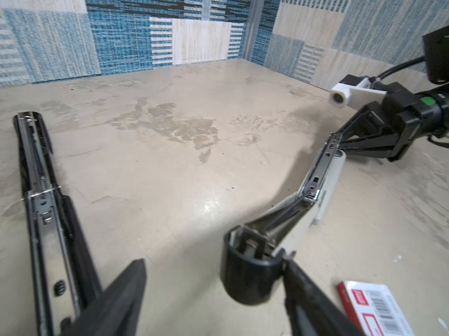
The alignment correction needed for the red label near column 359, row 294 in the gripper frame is 0.12m right and 0.07m down.
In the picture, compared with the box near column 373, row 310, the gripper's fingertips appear higher.
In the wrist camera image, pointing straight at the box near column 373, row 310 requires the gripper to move down.
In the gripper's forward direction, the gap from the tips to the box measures 0.02m.
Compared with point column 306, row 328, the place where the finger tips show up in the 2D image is higher.
